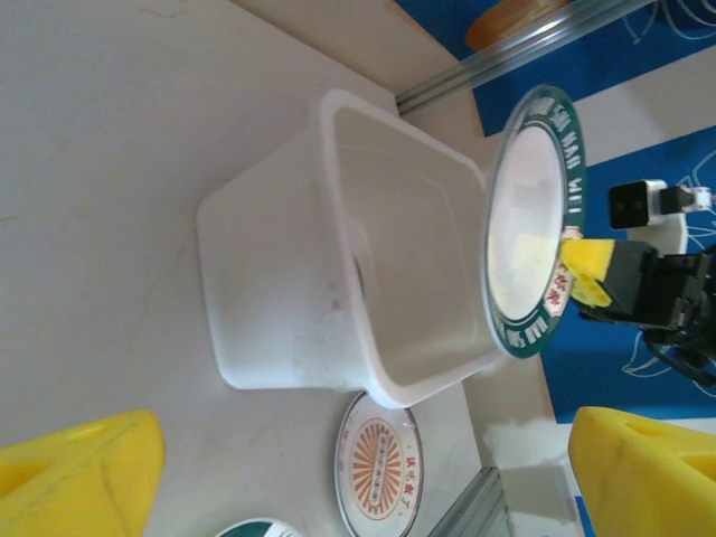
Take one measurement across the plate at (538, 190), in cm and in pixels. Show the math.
True size: about 17.6 cm
Edges: (517, 356), (553, 86)
Size in pixels = sqrt((553 - 517)^2 + (356 - 86)^2) = 272 px
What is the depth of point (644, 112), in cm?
68.1
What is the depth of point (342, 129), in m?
0.349
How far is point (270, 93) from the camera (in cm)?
53.4
